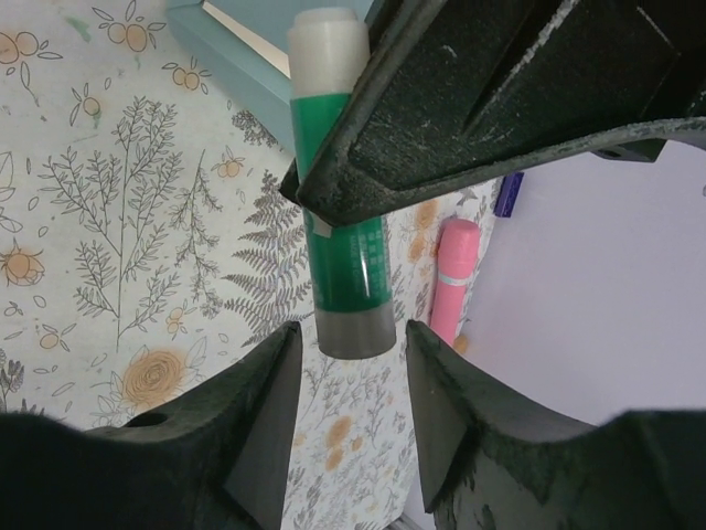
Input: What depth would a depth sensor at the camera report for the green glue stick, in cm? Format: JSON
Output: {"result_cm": 10.7}
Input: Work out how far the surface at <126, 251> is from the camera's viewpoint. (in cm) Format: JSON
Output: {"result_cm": 28.4}
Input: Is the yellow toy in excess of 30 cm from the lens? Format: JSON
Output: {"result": null}
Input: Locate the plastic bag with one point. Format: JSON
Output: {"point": null}
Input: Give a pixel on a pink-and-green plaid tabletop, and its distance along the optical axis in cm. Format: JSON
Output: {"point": null, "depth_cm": null}
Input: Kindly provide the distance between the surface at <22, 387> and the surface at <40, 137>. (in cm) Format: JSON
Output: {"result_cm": 14.0}
